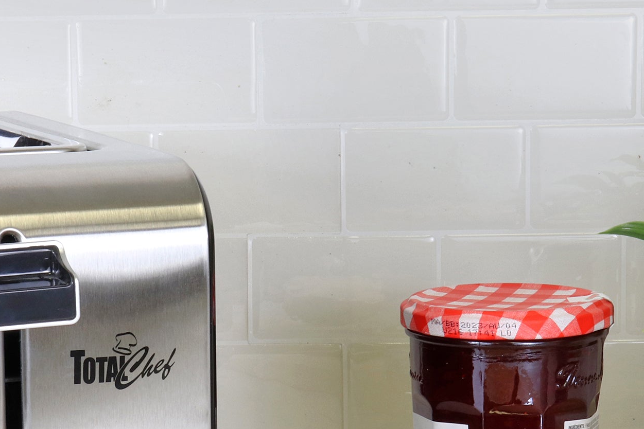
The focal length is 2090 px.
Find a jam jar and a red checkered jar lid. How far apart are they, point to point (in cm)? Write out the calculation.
Jam jar: at (506, 398), depth ≈ 89.9 cm
Red checkered jar lid: at (506, 312), depth ≈ 89.5 cm
Offset in the image plane ≈ 3.7 cm
Depth offset = 89.9 − 89.5 = 0.4 cm
Total distance = √(offset in the image plane² + depth offset²) = √(3.7² + 0.4²) = 3.7 cm
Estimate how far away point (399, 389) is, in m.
1.093
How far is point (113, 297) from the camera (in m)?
0.772
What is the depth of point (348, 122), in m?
1.077
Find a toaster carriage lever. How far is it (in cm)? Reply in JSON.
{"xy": [18, 287], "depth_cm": 74.4}
